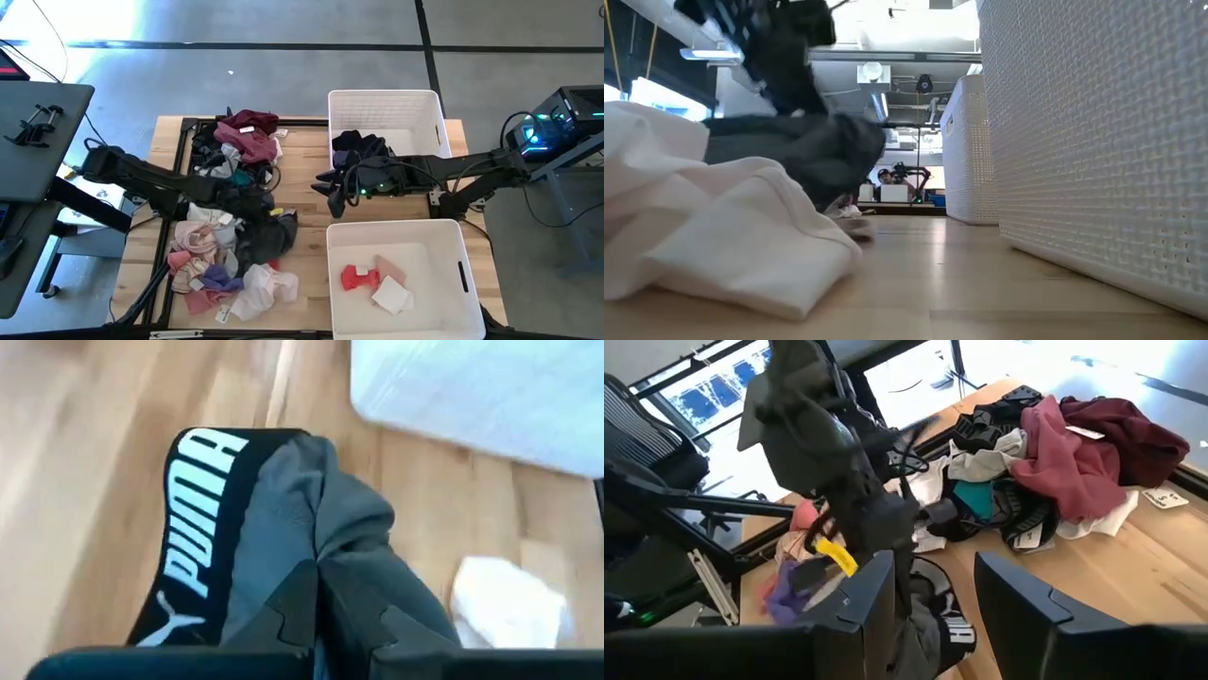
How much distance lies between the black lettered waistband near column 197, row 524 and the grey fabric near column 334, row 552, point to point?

6.0 cm

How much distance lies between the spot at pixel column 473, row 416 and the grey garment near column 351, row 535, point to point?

20.2 cm

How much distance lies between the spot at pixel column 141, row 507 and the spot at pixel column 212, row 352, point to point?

13.5 cm

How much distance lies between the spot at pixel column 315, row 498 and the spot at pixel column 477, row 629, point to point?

19.0 cm

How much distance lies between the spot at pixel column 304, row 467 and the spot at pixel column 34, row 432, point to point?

19.0 cm

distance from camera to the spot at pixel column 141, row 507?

21.2 cm

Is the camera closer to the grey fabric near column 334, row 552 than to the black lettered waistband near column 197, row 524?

yes

